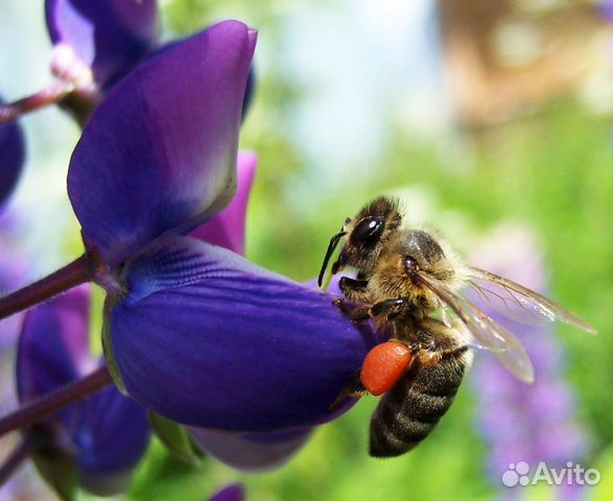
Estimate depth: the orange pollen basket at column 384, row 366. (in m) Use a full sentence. The orange pollen basket at column 384, row 366 appears at a camera distance of 0.078 m.
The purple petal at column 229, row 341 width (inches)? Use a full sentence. The purple petal at column 229, row 341 is roughly 0.3 in across.
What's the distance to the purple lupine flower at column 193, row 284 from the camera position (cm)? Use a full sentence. The camera sees the purple lupine flower at column 193, row 284 at a depth of 7.7 cm.
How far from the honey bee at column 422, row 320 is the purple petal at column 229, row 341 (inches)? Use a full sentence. The purple petal at column 229, row 341 and the honey bee at column 422, row 320 sit about 0.5 in from each other.
